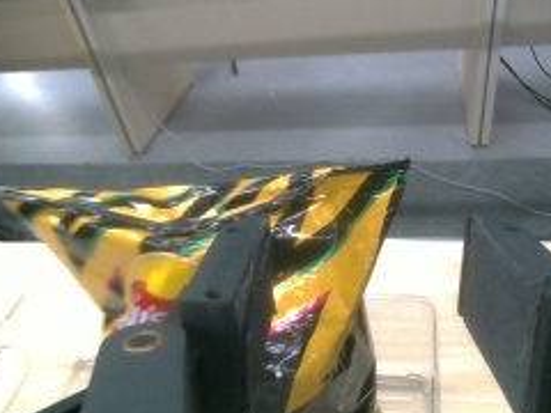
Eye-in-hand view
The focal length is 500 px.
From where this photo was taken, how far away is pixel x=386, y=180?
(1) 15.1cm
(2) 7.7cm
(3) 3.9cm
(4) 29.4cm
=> (1)
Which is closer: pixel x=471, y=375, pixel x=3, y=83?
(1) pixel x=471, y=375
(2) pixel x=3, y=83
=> (1)
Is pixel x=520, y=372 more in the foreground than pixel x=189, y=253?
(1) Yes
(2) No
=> (1)
